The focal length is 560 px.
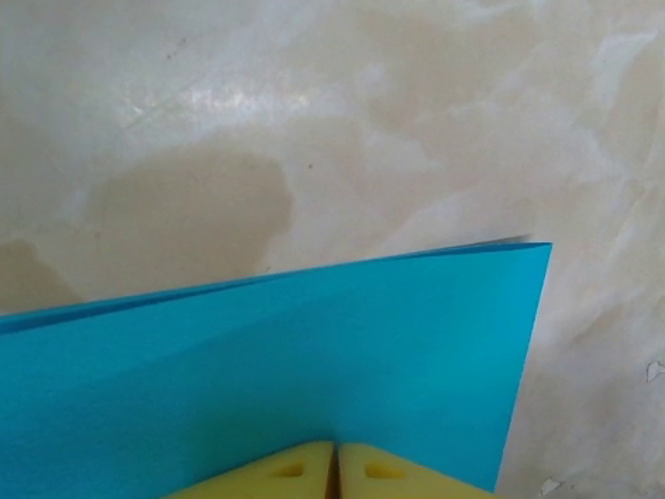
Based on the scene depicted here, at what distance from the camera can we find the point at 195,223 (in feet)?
0.220

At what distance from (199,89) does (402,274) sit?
1.68 inches

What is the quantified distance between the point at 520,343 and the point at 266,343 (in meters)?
0.060

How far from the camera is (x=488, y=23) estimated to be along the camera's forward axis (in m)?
0.086

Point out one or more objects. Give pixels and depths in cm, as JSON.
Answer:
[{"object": "sheet", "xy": [241, 362], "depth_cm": 7.6}]

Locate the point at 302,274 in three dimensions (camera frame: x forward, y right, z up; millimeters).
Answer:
(78, -4, -3)

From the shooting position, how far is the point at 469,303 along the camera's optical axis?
10.0 cm

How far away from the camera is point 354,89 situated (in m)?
0.075

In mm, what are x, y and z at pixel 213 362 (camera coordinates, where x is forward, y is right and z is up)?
(73, -16, -15)

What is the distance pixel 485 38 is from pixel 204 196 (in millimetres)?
51

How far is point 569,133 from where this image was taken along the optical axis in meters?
0.107

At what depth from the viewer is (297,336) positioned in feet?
0.262

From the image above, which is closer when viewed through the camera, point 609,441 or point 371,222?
point 371,222

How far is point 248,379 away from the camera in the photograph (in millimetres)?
77

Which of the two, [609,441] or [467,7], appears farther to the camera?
[609,441]

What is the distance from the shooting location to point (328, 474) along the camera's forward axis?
0.264 feet

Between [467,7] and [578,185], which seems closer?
[467,7]

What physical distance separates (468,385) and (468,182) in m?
0.040
